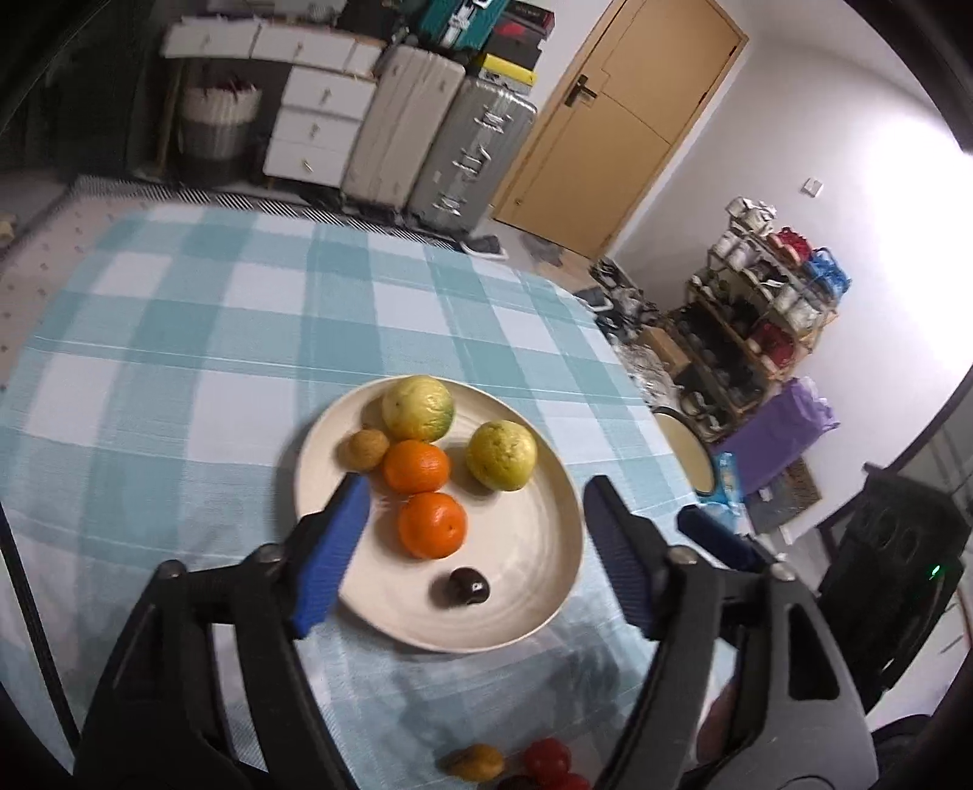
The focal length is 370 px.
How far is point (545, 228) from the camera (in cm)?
226.8
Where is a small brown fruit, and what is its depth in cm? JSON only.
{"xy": [363, 450], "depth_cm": 22.0}
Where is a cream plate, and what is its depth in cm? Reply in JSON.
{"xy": [523, 559], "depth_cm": 24.2}
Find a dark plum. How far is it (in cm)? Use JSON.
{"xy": [469, 588], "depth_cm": 19.0}
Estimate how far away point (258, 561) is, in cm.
6.6
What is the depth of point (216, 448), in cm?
19.5
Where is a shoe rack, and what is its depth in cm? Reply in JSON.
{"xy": [761, 316], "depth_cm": 129.0}
